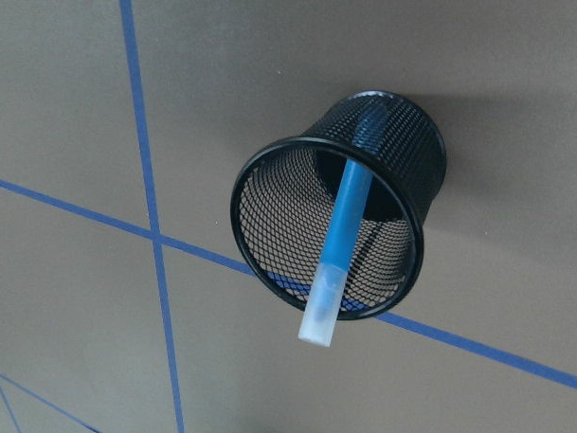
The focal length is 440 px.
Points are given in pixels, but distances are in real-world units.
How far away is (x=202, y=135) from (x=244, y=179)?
13.7cm

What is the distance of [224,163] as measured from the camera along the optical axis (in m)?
0.32

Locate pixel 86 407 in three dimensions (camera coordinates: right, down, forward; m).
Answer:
(-0.294, 0.279, 0.639)

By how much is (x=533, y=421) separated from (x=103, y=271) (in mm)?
405

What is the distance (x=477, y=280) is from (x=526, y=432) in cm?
13.3

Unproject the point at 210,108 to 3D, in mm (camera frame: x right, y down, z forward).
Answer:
(-54, -75, 305)

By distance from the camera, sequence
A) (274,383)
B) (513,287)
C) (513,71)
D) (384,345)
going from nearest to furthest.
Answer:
1. (513,71)
2. (513,287)
3. (384,345)
4. (274,383)

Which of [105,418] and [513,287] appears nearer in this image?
[513,287]

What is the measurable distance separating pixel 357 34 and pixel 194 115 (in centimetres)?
13.1

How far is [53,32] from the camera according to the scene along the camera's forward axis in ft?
1.10

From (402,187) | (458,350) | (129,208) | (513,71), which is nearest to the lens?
(402,187)

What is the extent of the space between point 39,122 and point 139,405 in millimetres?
369

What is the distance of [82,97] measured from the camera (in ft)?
1.16

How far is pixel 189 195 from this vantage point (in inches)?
13.89

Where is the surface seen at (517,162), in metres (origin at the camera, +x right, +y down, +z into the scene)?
(0.124, -0.029, 0.234)

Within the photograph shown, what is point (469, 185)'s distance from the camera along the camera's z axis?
0.25m

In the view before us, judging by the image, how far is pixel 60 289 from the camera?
0.51 meters

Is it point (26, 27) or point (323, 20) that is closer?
point (323, 20)

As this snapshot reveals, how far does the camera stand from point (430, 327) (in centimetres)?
30.9

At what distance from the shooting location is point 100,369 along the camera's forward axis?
0.56 meters

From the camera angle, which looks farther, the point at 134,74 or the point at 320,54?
the point at 134,74

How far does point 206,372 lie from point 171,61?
314 mm

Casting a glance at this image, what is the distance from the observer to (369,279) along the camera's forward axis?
225mm
